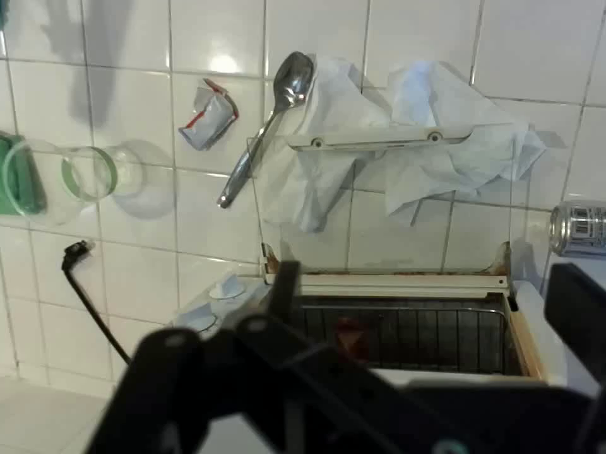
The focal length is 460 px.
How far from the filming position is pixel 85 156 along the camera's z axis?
561mm

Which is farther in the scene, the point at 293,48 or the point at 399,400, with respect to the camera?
the point at 293,48

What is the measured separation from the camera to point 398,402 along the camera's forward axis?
0.263ft

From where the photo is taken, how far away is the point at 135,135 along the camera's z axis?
1.906 feet

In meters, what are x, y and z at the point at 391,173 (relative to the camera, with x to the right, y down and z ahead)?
(0.098, -0.059, 0.502)

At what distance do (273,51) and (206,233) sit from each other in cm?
23.6

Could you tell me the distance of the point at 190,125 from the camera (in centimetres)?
53.2

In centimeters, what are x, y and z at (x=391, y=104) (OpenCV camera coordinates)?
(9.3, -12.8, 48.1)

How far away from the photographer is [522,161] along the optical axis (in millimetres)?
452

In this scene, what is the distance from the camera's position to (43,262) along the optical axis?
0.68 m

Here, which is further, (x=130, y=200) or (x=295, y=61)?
(x=130, y=200)

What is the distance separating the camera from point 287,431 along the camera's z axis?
10.0 centimetres

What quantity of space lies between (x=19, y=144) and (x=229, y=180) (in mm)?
278

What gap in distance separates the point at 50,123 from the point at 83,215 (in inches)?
4.82

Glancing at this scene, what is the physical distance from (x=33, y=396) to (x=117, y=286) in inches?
9.13

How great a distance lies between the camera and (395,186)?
49.9 cm

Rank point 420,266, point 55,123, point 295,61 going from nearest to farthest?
point 295,61 → point 420,266 → point 55,123

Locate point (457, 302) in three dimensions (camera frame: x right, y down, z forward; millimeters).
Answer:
(173, 85, 505)

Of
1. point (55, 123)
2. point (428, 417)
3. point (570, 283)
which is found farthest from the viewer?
point (55, 123)

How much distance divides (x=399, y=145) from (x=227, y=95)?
0.21 m

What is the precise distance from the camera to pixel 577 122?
0.44 m

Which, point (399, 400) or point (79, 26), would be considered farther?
point (79, 26)

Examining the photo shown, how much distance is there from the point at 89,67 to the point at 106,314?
33.3 cm
